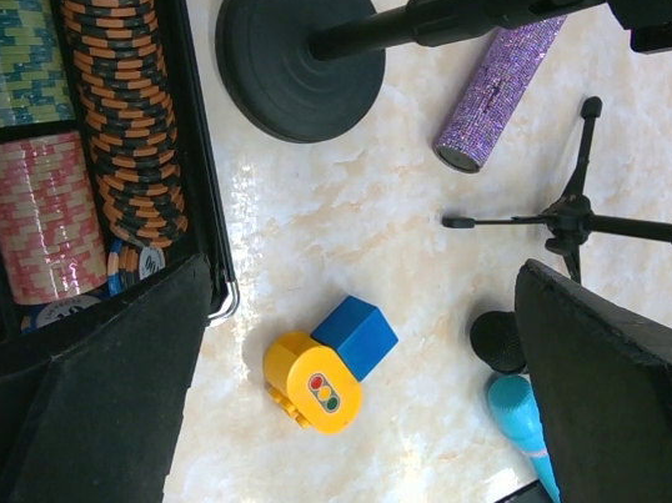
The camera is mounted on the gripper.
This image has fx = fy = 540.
need to line the fingers up with the black microphone @ (494,331), which way, left or right? -> right
left shift needed to align gripper with the small orange-and-blue toy @ (320,362)? Reply YES or NO. -> YES
Forward distance along the gripper's axis, fingertips to the small orange-and-blue toy @ (320,362), in cm? -> 5.3 centimeters
